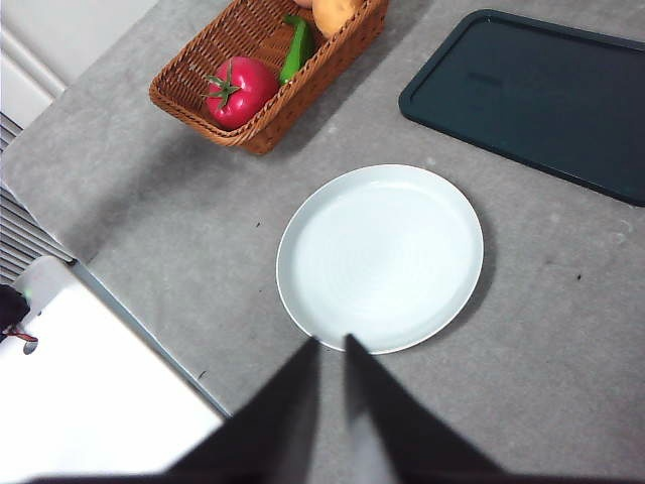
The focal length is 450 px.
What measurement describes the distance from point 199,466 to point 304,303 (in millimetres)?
341

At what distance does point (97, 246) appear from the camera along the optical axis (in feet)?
1.760

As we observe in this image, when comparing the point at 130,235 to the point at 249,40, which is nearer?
the point at 130,235

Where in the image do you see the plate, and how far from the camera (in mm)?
(380, 257), 408 mm

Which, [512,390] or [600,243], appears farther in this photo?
[600,243]

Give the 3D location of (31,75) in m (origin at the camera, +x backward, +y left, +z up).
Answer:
(-1.291, 0.848, 0.471)

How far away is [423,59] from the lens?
511 millimetres

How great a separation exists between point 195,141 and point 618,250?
0.467 m

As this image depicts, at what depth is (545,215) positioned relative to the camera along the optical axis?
0.382 m

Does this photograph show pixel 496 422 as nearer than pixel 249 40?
Yes

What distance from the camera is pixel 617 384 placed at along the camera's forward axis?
0.311 m

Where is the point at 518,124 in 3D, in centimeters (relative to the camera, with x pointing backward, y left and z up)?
(-42.7, -17.6, 10.9)

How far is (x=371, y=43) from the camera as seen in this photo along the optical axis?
55.1cm

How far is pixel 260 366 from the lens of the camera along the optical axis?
40.0 centimetres

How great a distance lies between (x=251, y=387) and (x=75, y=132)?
495 millimetres

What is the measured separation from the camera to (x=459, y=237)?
1.282 ft

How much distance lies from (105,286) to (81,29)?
1.099 meters

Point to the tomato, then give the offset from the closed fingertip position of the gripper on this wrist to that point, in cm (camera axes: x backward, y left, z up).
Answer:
[240,91], offset (-36.2, 9.7, 18.9)

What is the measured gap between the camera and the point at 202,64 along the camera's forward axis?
0.573 metres
